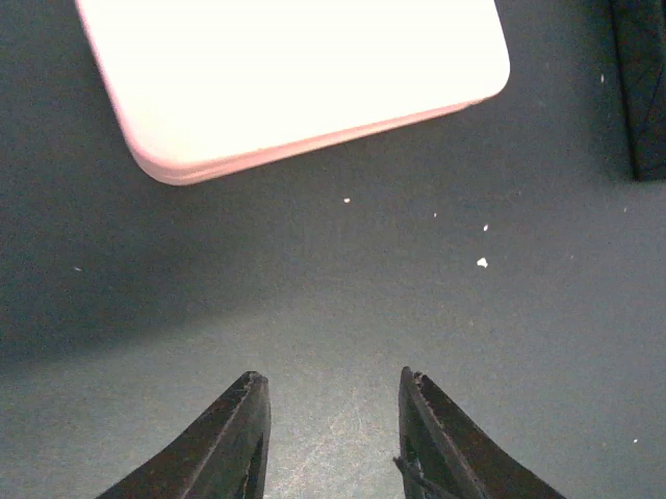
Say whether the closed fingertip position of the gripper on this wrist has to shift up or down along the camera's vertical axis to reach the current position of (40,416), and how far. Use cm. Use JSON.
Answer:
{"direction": "down", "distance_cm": 2.0}

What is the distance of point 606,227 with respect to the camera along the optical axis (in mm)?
247

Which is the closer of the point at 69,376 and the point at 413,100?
the point at 69,376

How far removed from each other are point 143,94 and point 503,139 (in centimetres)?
17.7

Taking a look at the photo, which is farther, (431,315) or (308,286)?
(431,315)

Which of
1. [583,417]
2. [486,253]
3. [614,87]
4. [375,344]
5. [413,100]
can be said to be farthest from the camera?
[614,87]

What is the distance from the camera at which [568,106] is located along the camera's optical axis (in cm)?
23.9

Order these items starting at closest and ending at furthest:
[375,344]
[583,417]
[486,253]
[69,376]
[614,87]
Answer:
[69,376] < [375,344] < [486,253] < [583,417] < [614,87]

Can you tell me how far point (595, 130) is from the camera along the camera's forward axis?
24.8cm

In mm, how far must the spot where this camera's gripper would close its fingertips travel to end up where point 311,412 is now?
79

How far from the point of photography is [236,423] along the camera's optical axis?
0.068 meters

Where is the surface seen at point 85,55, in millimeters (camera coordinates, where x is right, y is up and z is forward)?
(-87, 69, 141)

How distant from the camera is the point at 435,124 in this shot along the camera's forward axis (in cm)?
19.9

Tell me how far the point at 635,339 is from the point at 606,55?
0.180 metres

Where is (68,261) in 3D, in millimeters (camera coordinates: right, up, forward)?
(-89, -3, 136)

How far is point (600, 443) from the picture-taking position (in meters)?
0.235

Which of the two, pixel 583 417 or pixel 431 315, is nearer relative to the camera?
pixel 431 315

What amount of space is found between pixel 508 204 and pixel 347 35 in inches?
4.88

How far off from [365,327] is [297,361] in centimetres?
3.4

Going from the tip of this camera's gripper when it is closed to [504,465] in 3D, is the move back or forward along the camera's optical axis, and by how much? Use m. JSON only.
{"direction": "back", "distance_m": 0.041}

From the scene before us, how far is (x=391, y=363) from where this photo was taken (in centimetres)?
18.3

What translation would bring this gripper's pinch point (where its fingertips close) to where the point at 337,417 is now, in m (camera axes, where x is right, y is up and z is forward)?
(0.001, -0.036, 0.075)

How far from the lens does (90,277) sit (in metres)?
0.138

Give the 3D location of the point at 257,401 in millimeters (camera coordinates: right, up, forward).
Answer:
(-15, -30, 82)

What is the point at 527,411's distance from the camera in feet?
0.700

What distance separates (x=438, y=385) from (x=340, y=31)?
156mm

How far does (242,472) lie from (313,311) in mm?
96
